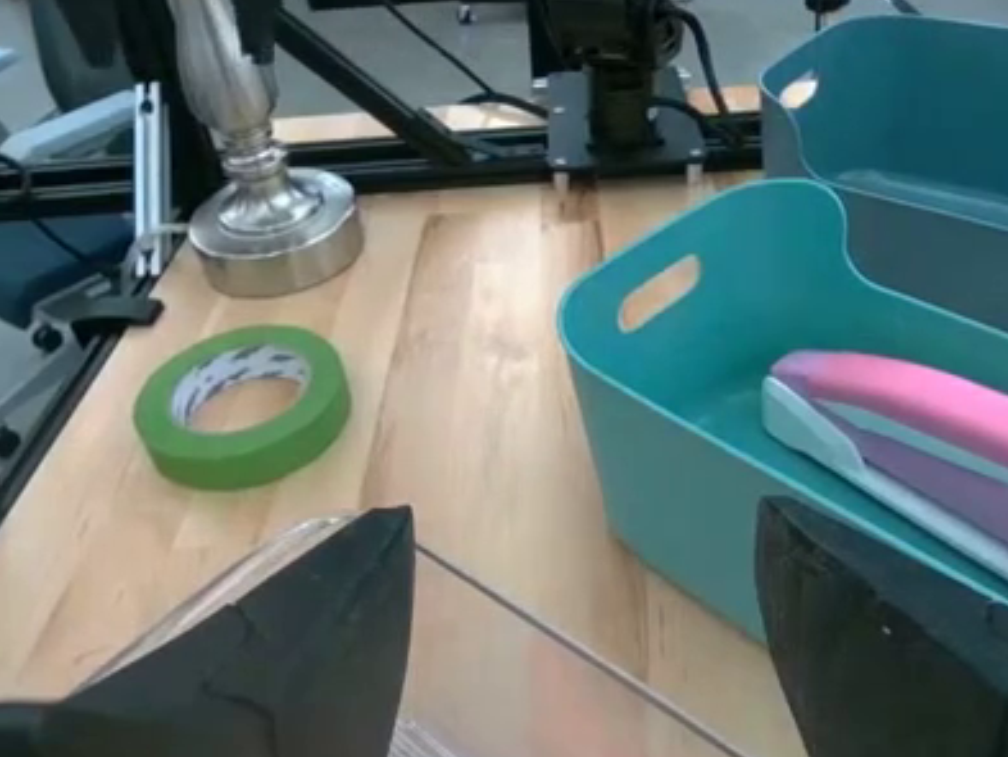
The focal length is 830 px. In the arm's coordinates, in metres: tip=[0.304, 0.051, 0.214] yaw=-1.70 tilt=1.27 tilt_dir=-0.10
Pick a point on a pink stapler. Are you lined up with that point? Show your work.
Pink stapler: pixel (1001, 476)
Spot straight below the gripper: below the image
Offset right in the image ≈ 0.175 m
Offset up in the image ≈ 0.169 m
Image right, in the arm's axes = (cos(yaw), sin(yaw)) = (cos(-1.70), sin(-1.70)) = (-0.129, -0.992)
Image up, in the arm's axes = (-sin(yaw), cos(yaw)) = (0.992, -0.129)
Move = offset right × image right + offset up × image up = 0.175 × (-0.129, -0.992) + 0.169 × (0.992, -0.129) = (0.145, -0.195) m
Goal = tip + move = (0.304, 0.051) + (0.145, -0.195) = (0.449, -0.144) m
Length of the move = √(0.145² + (-0.195)²) = 0.243 m
Lined up (within 0.02 m)? 0.243 ≥ 0.02, so no
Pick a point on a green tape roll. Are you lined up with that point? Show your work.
Green tape roll: pixel (244, 458)
Spot straight below the gripper: below the image
Offset right in the image ≈ -0.171 m
Offset up in the image ≈ 0.249 m
Image right, in the arm's axes = (cos(yaw), sin(yaw)) = (cos(-1.70), sin(-1.70)) = (-0.129, -0.992)
Image up, in the arm's axes = (-sin(yaw), cos(yaw)) = (0.992, -0.129)
Move = offset right × image right + offset up × image up = -0.171 × (-0.129, -0.992) + 0.249 × (0.992, -0.129) = (0.269, 0.138) m
Goal = tip + move = (0.304, 0.051) + (0.269, 0.138) = (0.573, 0.189) m
Length of the move = √(0.269² + 0.138²) = 0.302 m
Lined up (within 0.02 m)? 0.302 ≥ 0.02, so no
